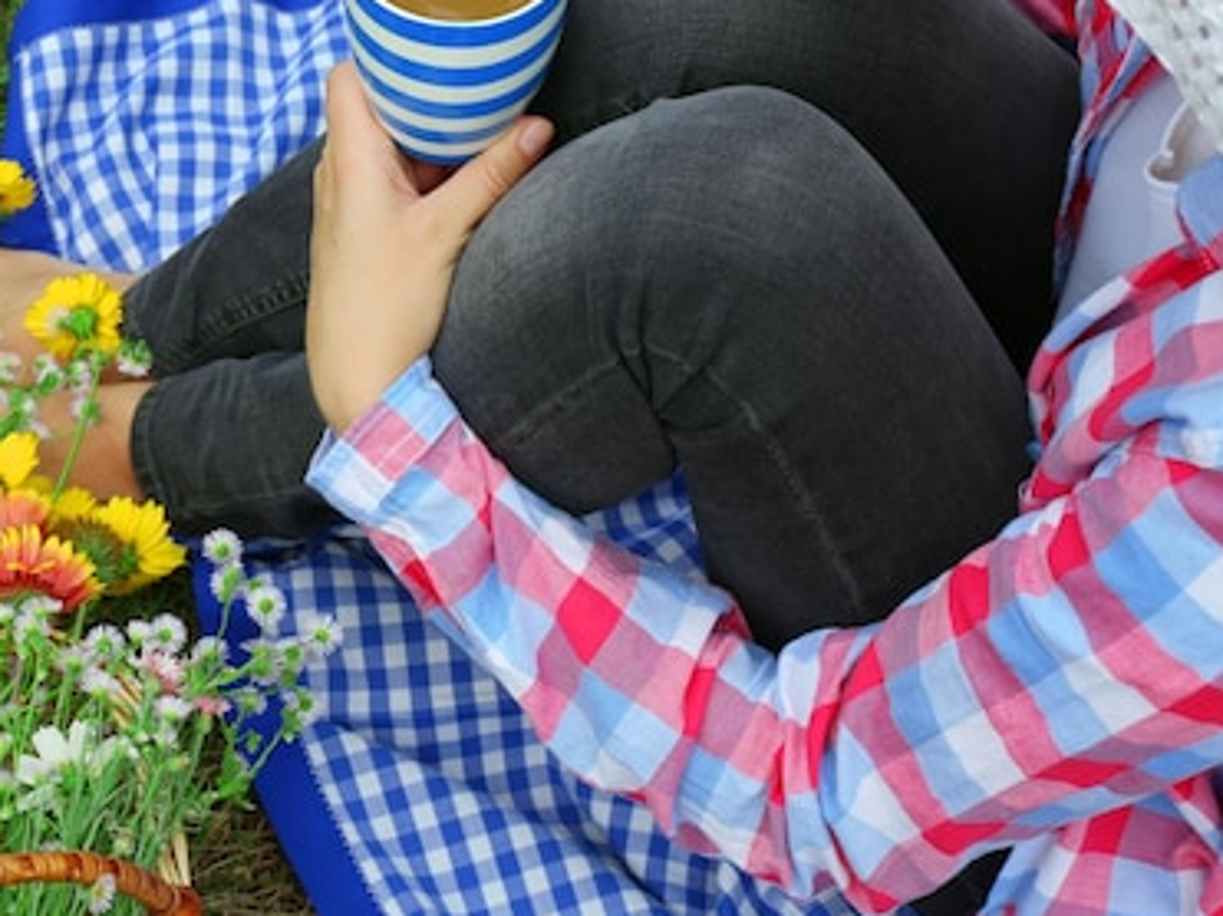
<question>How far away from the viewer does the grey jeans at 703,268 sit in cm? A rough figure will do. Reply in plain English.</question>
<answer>The distance from the camera to the grey jeans at 703,268 is 114 cm.</answer>
